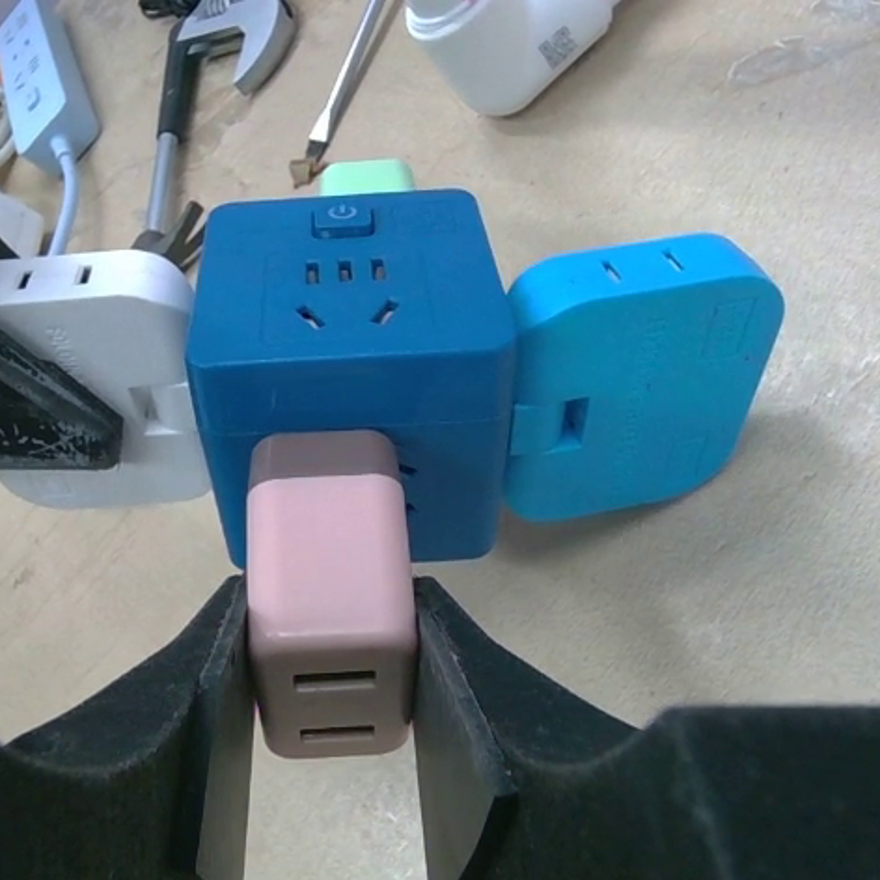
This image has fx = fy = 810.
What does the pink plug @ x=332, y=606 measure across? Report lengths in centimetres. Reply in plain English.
For the pink plug @ x=332, y=606, the width is 2.5 cm.

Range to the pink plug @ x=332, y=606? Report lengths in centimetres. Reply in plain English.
The camera sees the pink plug @ x=332, y=606 at a depth of 11.9 cm.

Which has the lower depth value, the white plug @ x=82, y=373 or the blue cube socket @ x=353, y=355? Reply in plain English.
Between the white plug @ x=82, y=373 and the blue cube socket @ x=353, y=355, the one that comes first in depth is the blue cube socket.

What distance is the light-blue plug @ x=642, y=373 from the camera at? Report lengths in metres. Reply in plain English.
The distance between the lens and the light-blue plug @ x=642, y=373 is 0.163 m.

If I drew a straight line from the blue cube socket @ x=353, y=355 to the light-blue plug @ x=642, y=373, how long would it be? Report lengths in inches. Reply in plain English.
The distance of the blue cube socket @ x=353, y=355 from the light-blue plug @ x=642, y=373 is about 2.5 in.

